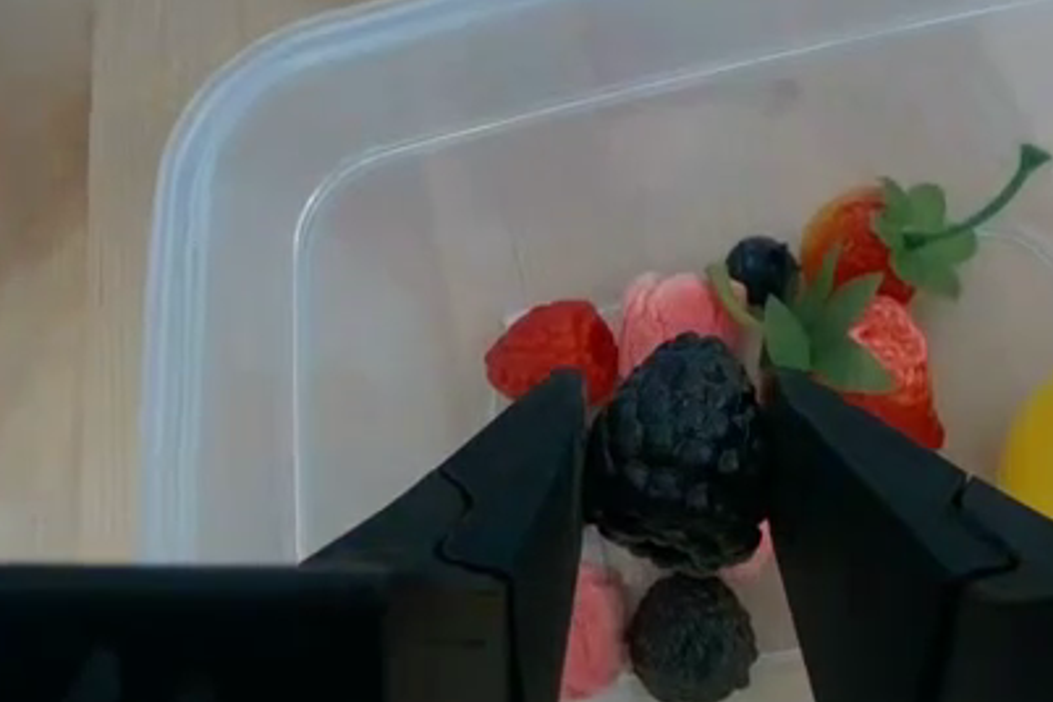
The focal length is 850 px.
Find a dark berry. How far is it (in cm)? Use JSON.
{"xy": [687, 629], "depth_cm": 14.6}
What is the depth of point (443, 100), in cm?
22.1
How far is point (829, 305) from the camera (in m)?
0.161
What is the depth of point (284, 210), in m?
0.215
